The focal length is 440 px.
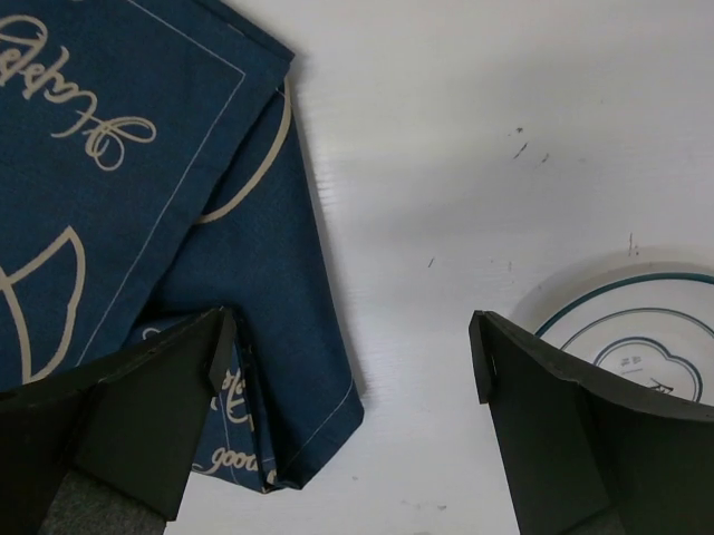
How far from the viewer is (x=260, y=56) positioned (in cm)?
23.7

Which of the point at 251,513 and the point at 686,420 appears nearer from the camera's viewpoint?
the point at 686,420

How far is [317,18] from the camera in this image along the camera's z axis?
234 millimetres

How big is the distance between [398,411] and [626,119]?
218 millimetres

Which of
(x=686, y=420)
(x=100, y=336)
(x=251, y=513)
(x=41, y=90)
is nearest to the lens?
(x=686, y=420)

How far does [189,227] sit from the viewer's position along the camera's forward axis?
0.828 ft

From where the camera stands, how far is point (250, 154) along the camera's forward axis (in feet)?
0.818

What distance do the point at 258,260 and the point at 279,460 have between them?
0.126 metres

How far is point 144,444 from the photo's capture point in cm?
9.8

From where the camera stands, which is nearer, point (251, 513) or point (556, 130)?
point (556, 130)

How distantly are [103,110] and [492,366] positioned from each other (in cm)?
23.7

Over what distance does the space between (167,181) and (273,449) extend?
0.560 ft

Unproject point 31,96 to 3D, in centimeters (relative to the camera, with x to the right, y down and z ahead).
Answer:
(-17.7, -8.9, 22.8)

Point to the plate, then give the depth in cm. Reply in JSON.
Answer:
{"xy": [608, 323], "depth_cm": 26.2}

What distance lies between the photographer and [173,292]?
0.868ft

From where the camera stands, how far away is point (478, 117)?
242 mm

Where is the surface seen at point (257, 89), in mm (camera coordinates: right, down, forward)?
(-61, -96, 240)

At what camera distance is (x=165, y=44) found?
0.778 ft
